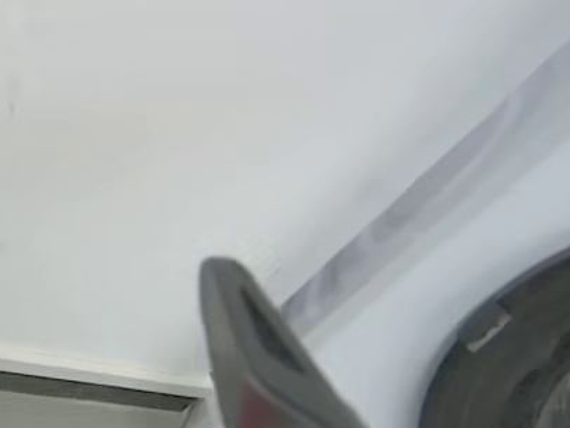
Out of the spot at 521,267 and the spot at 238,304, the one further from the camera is the spot at 521,267.
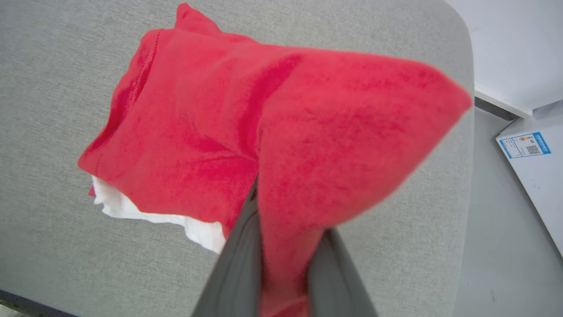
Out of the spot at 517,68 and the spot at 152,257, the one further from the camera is the spot at 517,68.
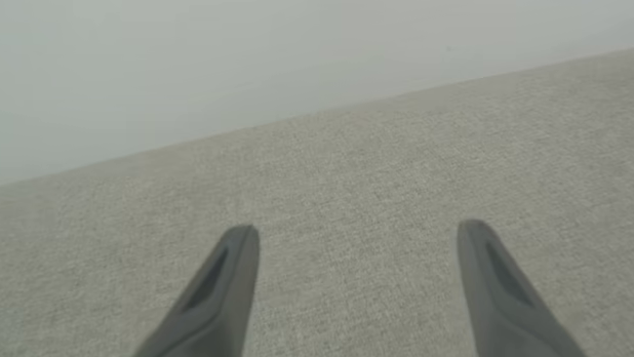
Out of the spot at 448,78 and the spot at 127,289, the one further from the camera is the spot at 448,78.
